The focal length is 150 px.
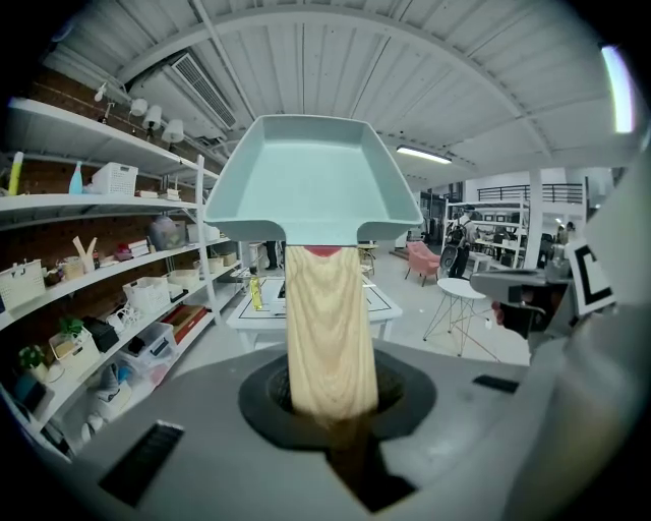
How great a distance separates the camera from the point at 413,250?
3.151m

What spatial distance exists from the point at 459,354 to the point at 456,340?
0.796 feet

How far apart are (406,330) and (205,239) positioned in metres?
2.682

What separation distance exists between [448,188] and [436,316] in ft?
20.514

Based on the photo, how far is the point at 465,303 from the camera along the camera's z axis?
211.9cm

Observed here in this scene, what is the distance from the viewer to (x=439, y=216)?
19.256ft

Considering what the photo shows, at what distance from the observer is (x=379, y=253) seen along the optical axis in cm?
624.1

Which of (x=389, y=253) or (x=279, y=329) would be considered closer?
(x=279, y=329)

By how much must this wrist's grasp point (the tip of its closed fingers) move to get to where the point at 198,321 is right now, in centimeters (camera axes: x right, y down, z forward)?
(-150.9, 65.4, 131.0)

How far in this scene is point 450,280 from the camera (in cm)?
140.6

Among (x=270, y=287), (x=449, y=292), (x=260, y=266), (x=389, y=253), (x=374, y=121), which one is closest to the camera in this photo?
(x=270, y=287)

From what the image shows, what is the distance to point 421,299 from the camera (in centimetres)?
242.0

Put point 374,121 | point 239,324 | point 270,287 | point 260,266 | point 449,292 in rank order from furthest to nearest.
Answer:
point 260,266 > point 374,121 > point 449,292 > point 270,287 > point 239,324

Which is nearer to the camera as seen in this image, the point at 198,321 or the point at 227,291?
the point at 198,321

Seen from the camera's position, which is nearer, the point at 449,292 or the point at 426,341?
the point at 449,292

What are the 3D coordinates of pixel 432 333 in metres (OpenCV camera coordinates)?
(1.286, 0.893, 1.573)

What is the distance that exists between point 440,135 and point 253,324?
3.710 m

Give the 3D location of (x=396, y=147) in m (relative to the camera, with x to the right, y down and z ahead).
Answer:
(1.305, -2.170, 2.411)

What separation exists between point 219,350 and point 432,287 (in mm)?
3742

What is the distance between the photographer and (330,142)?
169 millimetres

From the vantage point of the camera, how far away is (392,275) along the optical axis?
12.060ft

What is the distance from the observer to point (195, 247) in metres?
1.350

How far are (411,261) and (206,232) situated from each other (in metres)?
3.658

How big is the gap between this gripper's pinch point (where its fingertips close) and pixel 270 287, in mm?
946

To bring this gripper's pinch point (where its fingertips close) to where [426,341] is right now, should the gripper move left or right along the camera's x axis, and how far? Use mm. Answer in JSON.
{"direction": "right", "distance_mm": 1117}

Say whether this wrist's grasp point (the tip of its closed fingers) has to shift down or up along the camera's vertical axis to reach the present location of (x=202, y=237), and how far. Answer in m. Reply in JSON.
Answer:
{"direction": "up", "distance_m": 0.314}

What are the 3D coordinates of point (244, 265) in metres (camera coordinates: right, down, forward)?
(-1.609, 0.089, 2.774)
